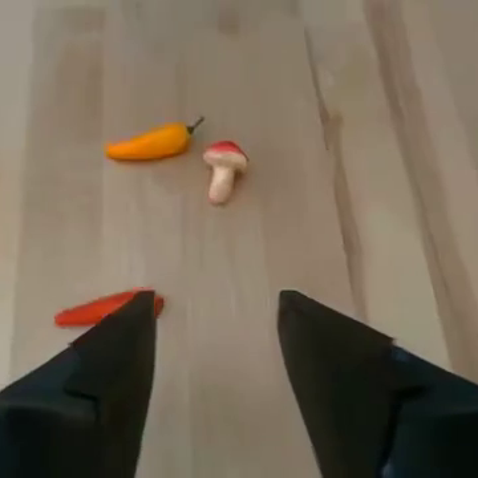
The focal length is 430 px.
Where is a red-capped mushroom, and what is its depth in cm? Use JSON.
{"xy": [226, 159], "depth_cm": 24.4}
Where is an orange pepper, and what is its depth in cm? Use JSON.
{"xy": [162, 144], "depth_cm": 25.6}
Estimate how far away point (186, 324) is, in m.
0.233
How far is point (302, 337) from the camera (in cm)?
9.0
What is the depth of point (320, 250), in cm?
24.9
